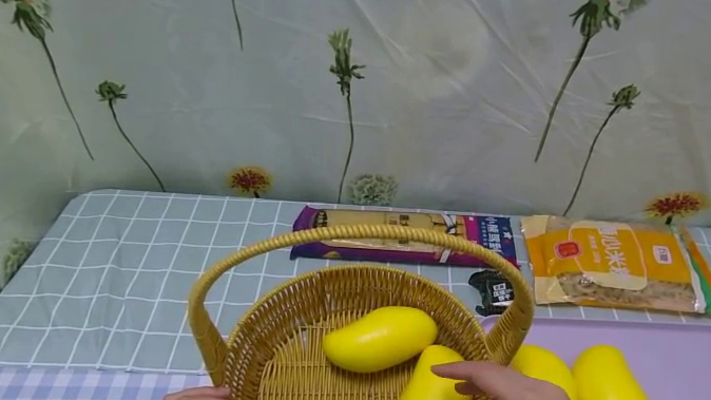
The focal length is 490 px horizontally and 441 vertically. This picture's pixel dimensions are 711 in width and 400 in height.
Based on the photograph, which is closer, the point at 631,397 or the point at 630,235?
the point at 631,397

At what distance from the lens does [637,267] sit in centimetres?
57.8

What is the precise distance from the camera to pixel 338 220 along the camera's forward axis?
652mm

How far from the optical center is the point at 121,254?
647 mm

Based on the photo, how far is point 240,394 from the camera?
46.7 cm

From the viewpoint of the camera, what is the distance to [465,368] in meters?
0.351

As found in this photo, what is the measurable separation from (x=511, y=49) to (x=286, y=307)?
1.307 feet

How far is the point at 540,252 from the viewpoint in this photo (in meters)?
0.621

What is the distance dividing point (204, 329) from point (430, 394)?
8.43 inches

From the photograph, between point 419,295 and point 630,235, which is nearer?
point 419,295

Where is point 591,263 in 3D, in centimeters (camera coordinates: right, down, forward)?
(28.9, 8.7, 58.5)

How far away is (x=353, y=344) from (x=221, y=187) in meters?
0.390

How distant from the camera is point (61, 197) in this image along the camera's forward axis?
744mm

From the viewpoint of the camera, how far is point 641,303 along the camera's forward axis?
57.4cm

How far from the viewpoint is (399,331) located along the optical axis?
0.504 metres

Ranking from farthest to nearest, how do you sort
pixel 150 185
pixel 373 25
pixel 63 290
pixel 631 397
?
pixel 150 185
pixel 63 290
pixel 373 25
pixel 631 397

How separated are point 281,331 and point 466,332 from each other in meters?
0.204

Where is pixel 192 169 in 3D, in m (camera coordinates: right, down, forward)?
(-0.244, -0.048, 0.762)

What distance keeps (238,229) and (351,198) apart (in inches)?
6.60

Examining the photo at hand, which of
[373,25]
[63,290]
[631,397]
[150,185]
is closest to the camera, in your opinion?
[631,397]

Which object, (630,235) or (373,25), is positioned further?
(630,235)

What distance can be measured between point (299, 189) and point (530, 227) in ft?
1.105

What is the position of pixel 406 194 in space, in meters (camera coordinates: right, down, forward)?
(0.076, -0.008, 0.731)
